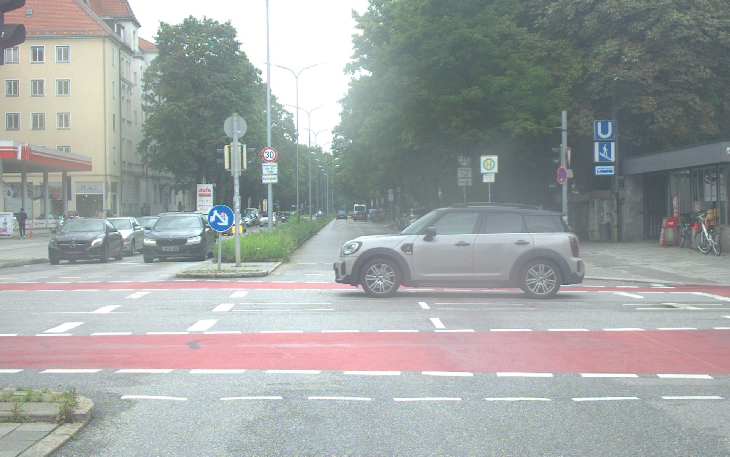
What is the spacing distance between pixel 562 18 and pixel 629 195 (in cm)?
704

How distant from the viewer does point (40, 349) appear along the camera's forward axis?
14288mm

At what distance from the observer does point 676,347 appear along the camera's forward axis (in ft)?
46.7

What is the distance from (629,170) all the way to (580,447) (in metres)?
39.6

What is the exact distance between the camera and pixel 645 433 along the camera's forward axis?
358 inches

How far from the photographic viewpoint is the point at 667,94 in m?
46.5

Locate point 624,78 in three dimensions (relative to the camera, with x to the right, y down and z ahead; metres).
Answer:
(9.24, -5.09, 45.91)

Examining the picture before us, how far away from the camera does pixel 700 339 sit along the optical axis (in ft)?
49.5

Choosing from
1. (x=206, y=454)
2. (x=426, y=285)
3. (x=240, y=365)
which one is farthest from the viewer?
(x=426, y=285)

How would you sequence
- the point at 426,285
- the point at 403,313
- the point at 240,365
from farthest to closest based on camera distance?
the point at 426,285
the point at 403,313
the point at 240,365

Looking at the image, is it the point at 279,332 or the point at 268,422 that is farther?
the point at 279,332

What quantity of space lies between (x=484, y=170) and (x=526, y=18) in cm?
656

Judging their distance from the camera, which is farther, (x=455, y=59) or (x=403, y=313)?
(x=455, y=59)

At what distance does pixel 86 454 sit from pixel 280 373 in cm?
407

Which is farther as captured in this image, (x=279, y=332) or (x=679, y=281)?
(x=679, y=281)

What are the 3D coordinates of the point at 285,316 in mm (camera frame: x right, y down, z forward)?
(-1088, 1300, 18396)

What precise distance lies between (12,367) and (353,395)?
3.93m

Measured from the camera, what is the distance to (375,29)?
71.6 metres

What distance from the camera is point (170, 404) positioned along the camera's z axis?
10159 millimetres

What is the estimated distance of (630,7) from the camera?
149 ft

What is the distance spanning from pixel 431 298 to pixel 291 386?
34.9 feet

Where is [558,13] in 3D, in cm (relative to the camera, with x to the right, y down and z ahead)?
(726, -775, 4832)

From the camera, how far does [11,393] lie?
10062 millimetres
